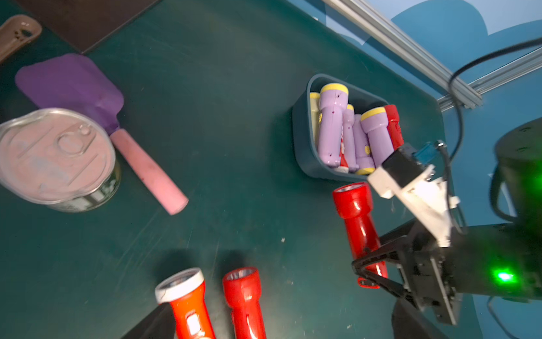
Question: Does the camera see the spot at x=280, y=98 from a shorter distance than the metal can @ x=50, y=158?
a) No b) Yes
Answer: a

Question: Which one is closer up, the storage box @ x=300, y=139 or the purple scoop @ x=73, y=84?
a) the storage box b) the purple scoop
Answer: b

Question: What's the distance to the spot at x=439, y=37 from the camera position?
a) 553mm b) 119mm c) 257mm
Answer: a

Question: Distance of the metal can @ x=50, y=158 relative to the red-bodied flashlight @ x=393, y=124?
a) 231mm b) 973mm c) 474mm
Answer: c

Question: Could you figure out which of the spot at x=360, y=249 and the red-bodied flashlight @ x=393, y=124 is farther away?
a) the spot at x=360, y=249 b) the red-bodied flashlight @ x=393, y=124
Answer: b

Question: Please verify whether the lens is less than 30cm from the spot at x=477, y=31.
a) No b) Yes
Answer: a

